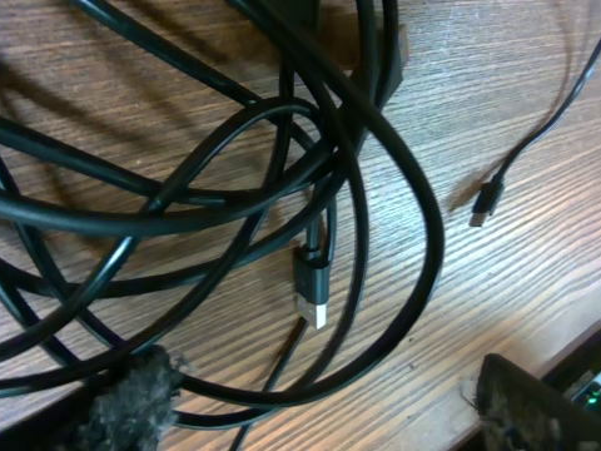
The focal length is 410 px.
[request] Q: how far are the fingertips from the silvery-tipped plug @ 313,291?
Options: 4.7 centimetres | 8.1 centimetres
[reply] 4.7 centimetres
